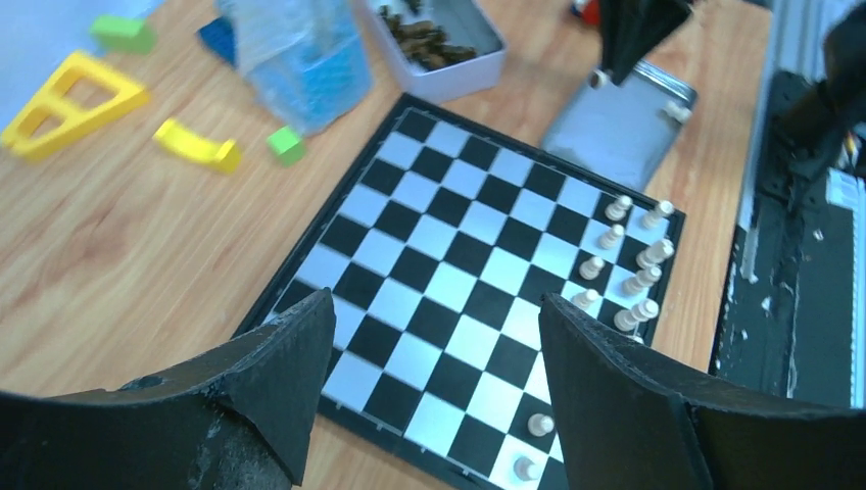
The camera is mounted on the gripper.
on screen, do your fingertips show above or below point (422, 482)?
The fingertips appear above point (422, 482) in the image.
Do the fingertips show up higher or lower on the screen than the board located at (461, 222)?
In the picture, the fingertips appear lower than the board located at (461, 222).
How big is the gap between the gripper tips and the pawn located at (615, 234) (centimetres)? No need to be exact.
My estimate: 29 cm.
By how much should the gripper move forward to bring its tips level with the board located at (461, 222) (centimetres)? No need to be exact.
That'd be 20 cm.
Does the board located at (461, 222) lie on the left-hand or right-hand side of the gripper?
I'd say right.
